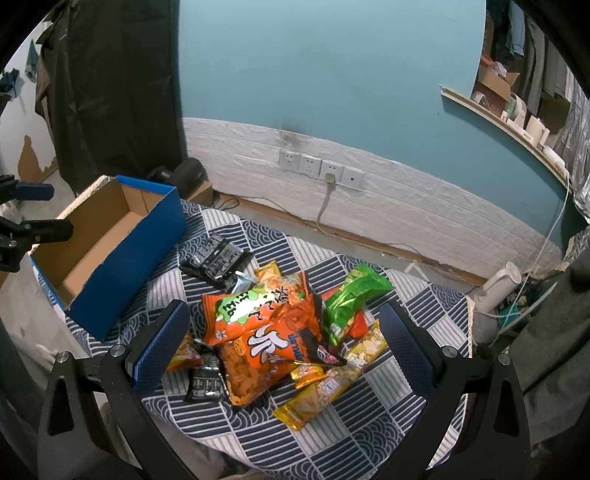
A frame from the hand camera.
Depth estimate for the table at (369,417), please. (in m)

0.247 m

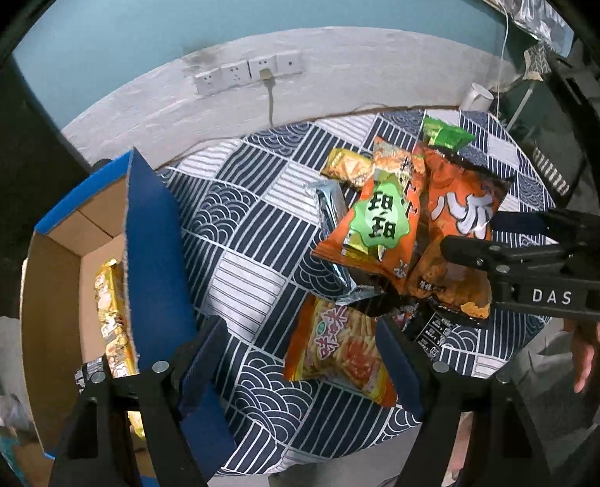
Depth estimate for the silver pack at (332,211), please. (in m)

0.243 m

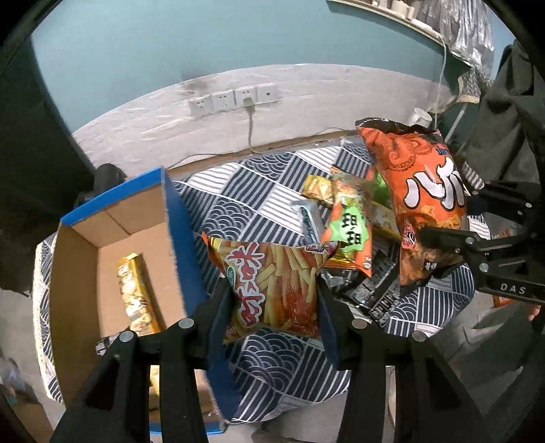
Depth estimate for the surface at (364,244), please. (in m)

0.248 m

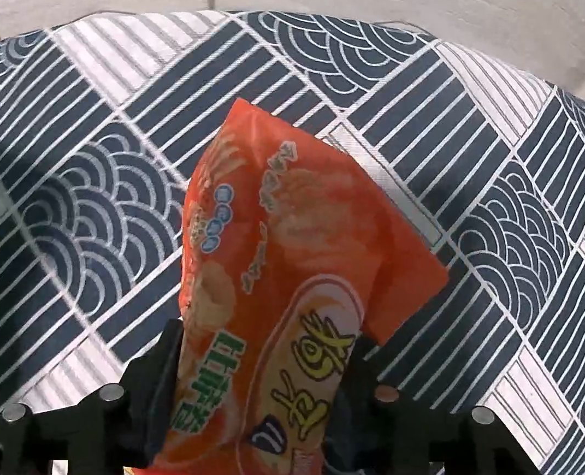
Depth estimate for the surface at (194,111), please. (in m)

0.140 m

